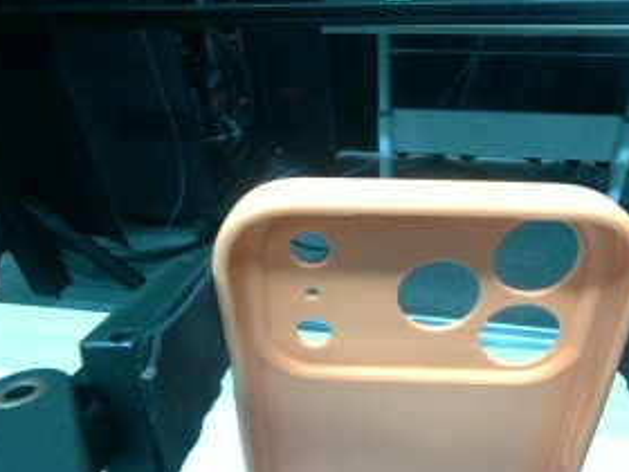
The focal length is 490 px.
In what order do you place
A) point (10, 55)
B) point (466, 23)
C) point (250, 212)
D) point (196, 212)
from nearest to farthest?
1. point (250, 212)
2. point (466, 23)
3. point (10, 55)
4. point (196, 212)

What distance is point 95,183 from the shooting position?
4.619 ft

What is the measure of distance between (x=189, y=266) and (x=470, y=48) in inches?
69.59

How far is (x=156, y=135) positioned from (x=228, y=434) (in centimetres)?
119.8

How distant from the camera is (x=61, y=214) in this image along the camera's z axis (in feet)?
4.933

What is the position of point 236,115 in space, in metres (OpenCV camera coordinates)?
(-0.289, -0.460, 1.927)

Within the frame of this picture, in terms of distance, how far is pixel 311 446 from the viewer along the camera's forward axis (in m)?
0.105

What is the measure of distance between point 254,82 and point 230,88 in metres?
0.100

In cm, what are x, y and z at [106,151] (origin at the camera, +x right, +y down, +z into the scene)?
(-56.5, -23.1, 141.8)

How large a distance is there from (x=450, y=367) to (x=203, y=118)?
1.749m

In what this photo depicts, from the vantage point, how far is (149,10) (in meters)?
0.970

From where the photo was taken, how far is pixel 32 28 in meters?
1.116

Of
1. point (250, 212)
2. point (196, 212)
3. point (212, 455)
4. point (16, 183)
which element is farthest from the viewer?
point (196, 212)

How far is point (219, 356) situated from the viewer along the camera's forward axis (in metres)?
0.089

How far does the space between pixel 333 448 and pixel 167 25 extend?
3.351 feet

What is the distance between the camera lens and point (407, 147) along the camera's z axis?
1.648 metres

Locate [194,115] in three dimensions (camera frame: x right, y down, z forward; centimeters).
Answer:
(-34.7, -35.2, 149.1)

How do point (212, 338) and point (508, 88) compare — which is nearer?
point (212, 338)

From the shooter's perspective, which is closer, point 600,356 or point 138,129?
point 600,356

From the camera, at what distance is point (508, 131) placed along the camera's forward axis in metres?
1.528

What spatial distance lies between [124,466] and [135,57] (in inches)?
52.35

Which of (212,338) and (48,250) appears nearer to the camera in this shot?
(212,338)

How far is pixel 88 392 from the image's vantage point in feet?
0.227
